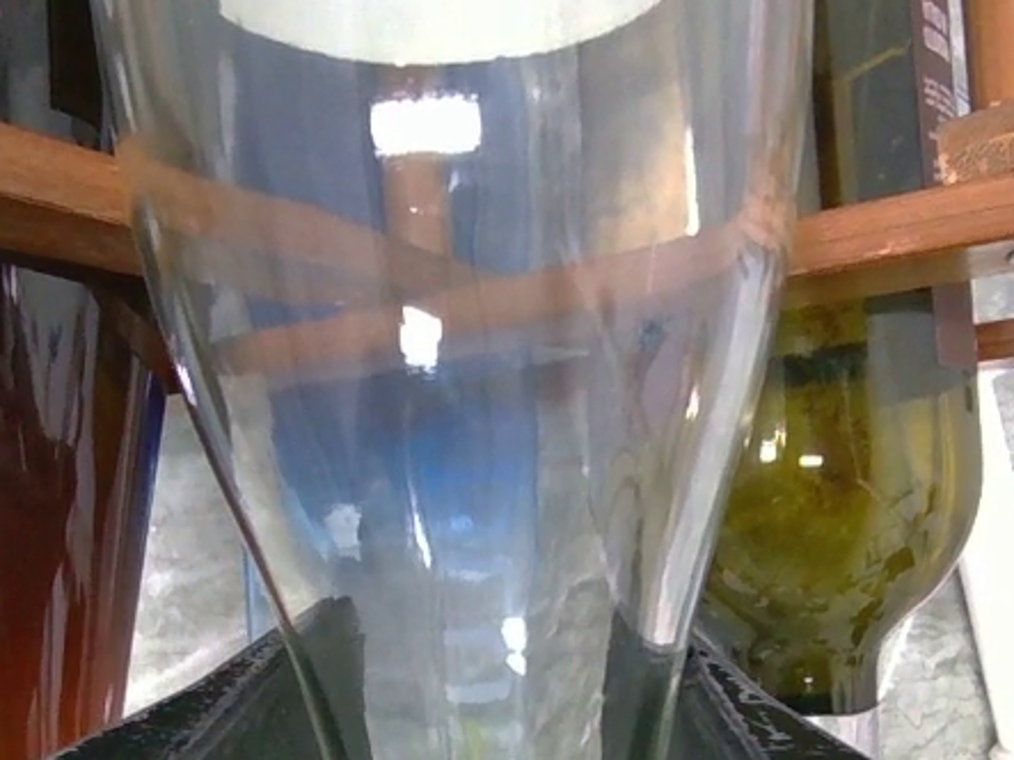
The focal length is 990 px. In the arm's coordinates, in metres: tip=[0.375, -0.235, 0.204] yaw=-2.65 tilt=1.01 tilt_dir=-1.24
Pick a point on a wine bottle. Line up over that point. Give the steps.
Wine bottle: pixel (854, 488)
Spot straight below the gripper: (492, 634)
Offset right in the image ≈ 0.072 m
Offset up in the image ≈ 0.027 m
Image right, in the arm's axes = (cos(yaw), sin(yaw)) = (cos(-2.65), sin(-2.65)) = (-0.882, -0.472)
Image up, in the arm's axes = (-sin(yaw), cos(yaw)) = (0.472, -0.882)
Move = offset right × image right + offset up × image up = 0.072 × (-0.882, -0.472) + 0.027 × (0.472, -0.882) = (-0.051, -0.058) m
New position = tip + move = (0.375, -0.235) + (-0.051, -0.058) = (0.324, -0.293) m
Length of the move = √((-0.051)² + (-0.058)²) = 0.077 m
Already lined up (within 0.02 m)? 0.077 ≥ 0.02, so no
